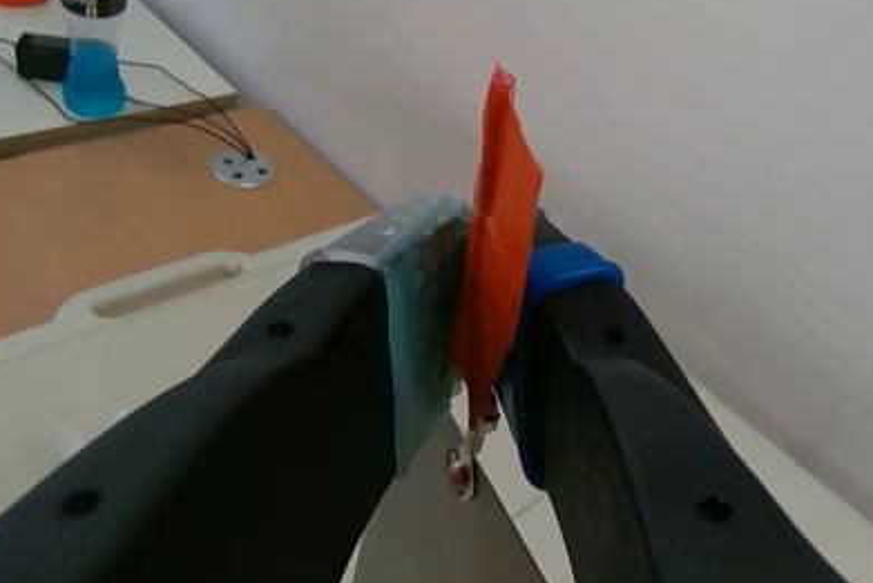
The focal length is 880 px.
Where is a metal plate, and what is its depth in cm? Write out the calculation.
Location: (240, 170)
Edges: (211, 165), (272, 174)
Apparent size = sqrt((272 - 211)^2 + (174 - 165)^2) = 62 px
Actual size ≈ 7.4 cm
Distance from the camera = focal length * actual size / apparent size = 880 * 7.4 / 62 = 105.0 cm
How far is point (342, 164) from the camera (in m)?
1.129
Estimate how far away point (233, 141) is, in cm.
111.8
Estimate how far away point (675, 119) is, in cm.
78.2
